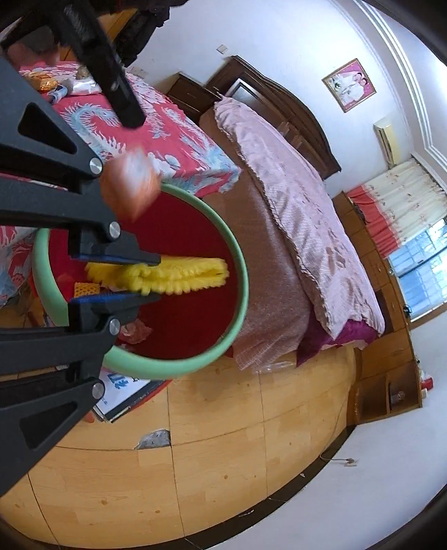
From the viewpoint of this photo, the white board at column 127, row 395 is 32.1cm away.
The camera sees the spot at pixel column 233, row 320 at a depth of 23.1cm.
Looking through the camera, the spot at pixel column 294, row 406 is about 100.3cm away.
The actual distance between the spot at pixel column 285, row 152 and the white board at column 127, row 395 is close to 204.9cm.
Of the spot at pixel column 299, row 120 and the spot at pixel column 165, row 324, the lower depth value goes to the spot at pixel column 165, row 324.
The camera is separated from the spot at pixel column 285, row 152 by 160.9cm.
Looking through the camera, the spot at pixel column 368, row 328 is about 109.7cm away.
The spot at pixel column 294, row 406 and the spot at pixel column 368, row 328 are 71.2cm apart.
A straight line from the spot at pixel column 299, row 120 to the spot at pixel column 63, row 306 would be 269.0cm long.
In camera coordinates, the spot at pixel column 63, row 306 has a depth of 11.8cm.
